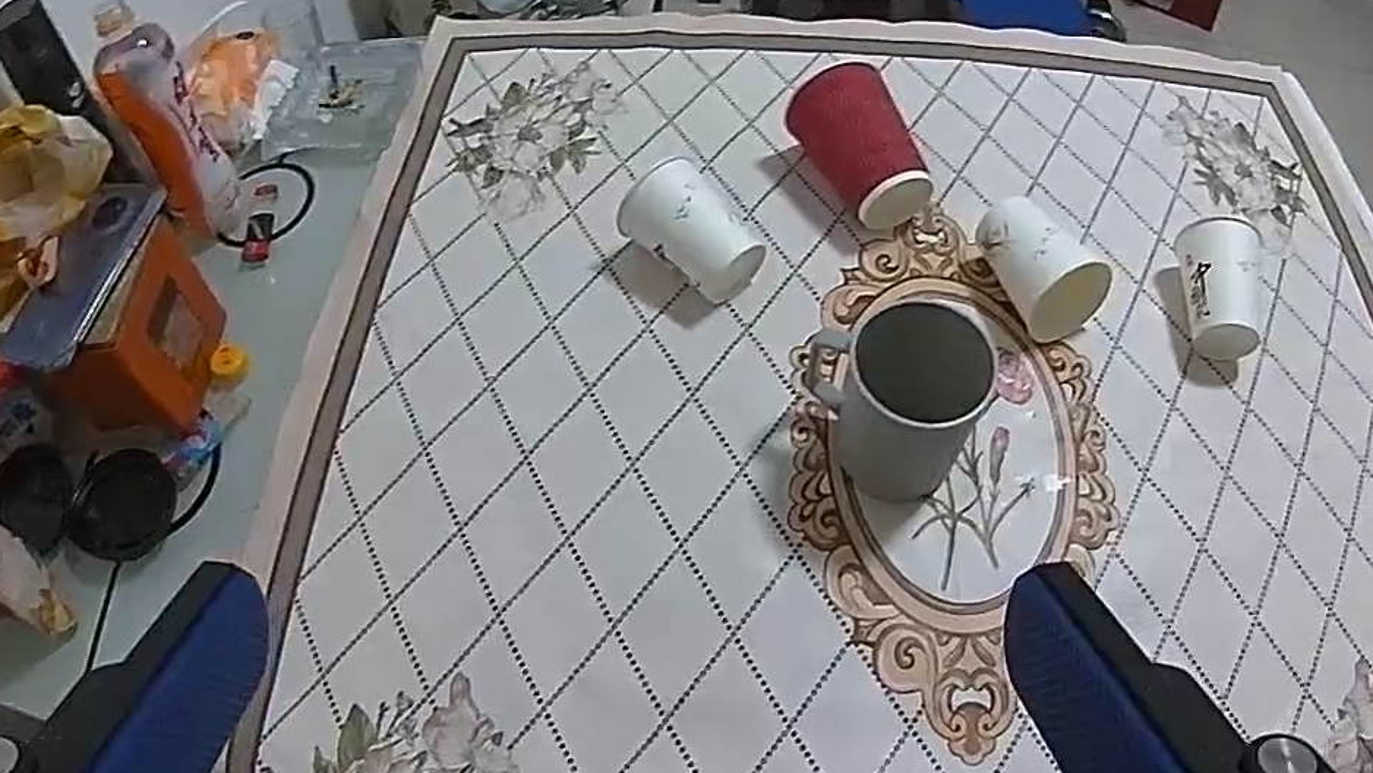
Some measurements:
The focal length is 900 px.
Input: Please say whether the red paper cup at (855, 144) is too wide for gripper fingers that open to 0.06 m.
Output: Yes.
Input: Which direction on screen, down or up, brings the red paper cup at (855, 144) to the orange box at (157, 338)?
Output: down
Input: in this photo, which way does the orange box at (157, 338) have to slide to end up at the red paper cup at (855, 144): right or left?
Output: right
